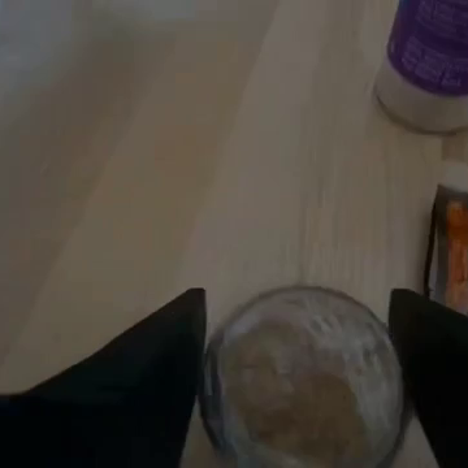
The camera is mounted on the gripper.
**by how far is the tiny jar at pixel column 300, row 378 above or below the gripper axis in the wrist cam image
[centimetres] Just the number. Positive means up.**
-0.4

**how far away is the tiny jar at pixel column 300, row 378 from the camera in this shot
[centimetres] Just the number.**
9.0

